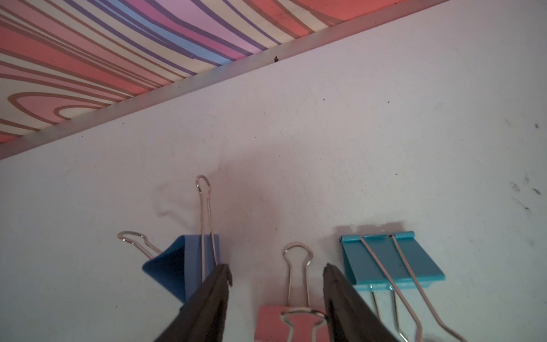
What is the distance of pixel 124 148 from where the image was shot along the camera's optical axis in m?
0.176

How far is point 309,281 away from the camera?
135mm

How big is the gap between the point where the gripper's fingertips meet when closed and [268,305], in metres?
0.053

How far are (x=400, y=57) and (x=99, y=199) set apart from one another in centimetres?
30.3

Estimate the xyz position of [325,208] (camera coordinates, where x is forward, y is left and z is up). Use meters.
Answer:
(0.149, -0.040, -0.029)

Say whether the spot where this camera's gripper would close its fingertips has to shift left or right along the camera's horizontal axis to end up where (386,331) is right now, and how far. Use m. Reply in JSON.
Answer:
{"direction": "right", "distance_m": 0.034}

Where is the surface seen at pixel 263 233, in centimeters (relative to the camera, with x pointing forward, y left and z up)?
(14.6, 0.8, -4.7)

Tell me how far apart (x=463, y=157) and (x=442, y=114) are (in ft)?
0.125

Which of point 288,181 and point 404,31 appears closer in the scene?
point 288,181

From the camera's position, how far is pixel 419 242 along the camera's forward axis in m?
0.138

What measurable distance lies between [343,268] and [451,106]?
0.164 metres

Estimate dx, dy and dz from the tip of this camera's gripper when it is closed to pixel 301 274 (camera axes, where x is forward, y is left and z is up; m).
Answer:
(0.041, -0.019, -0.021)

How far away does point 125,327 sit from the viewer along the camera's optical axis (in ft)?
0.438

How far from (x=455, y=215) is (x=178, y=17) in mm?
270

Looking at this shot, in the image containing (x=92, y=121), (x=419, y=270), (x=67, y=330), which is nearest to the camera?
(x=419, y=270)

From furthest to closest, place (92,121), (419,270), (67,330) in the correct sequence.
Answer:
(92,121), (67,330), (419,270)

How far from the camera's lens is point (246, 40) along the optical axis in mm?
204

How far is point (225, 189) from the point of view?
6.20 inches

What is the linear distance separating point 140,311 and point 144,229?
0.174ft

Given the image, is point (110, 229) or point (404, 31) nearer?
point (110, 229)

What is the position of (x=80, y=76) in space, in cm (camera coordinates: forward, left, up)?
(17.7, 18.0, 7.9)

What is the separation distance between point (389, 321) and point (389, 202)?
74 mm

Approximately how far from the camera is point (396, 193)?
0.489 ft

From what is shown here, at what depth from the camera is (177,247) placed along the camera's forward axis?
9.9cm

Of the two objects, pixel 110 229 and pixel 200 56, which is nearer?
pixel 110 229

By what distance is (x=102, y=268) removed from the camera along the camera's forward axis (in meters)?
0.146

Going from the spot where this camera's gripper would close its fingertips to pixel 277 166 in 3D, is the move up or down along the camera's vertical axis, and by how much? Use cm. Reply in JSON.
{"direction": "up", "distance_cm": 5.1}
